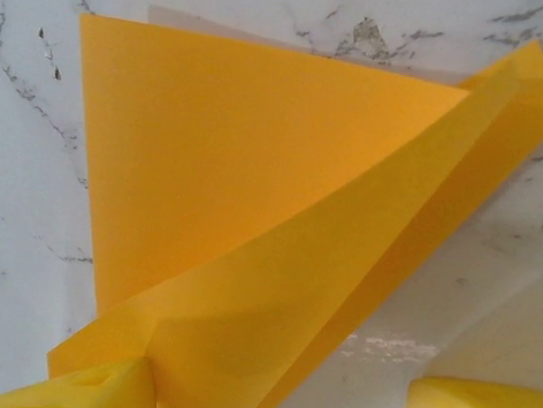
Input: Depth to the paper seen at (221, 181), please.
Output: 9.2 centimetres.
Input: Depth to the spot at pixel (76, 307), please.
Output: 13.7 centimetres.
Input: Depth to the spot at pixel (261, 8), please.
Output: 8.2 centimetres.
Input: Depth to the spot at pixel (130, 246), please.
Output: 11.0 centimetres.
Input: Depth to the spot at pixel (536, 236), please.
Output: 6.9 centimetres.
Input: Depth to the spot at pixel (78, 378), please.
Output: 8.1 centimetres.
